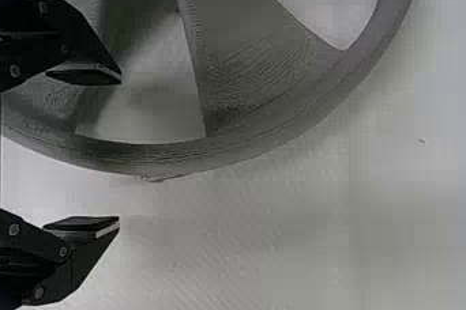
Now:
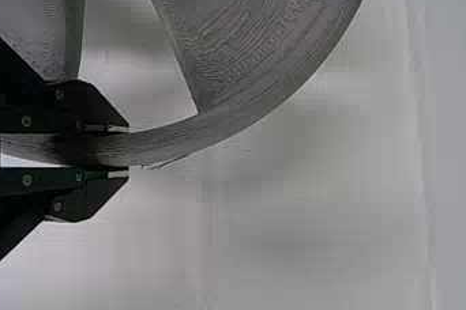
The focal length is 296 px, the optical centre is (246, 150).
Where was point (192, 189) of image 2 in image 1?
[330, 205]
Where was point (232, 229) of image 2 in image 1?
[398, 272]
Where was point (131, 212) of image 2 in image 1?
[236, 241]
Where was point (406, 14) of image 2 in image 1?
out of view
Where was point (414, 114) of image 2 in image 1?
out of view
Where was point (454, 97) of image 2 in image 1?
out of view
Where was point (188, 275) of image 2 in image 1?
out of view
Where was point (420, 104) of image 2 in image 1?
out of view
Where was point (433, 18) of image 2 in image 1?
out of view
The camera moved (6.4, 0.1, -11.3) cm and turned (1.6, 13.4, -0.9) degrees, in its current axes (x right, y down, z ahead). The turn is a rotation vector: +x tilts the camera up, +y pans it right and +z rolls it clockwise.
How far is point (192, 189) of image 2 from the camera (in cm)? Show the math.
Same point in image 1: (330, 205)
Lens distortion: small
Without the rotation = (330, 205) rotated by (-1.6, -13.4, 0.9) degrees = (258, 212)
Parallax in x = 258 - 192 = 66 px
Pixels from centre = 258 - 246 = 12 px
Depth = (focal length × move right - pixels from centre × move ahead) / parallax = (296 × 6.4 - 12 × (-11.3)) / 66 = (1894.4 - (-135.6)) / 66 = 2030 / 66 = 30.8 cm
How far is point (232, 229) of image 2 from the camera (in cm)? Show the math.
Same point in image 1: (398, 272)
Lens distortion: small
Without the rotation = (398, 272) rotated by (-1.6, -13.4, 0.9) degrees = (318, 273)
Parallax in x = 318 - 232 = 86 px
Pixels from centre = 318 - 246 = 72 px
Depth = (focal length × move right - pixels from centre × move ahead) / parallax = (296 × 6.4 - 72 × (-11.3)) / 86 = (1894.4 - (-813.6)) / 86 = 2708 / 86 = 31.5 cm
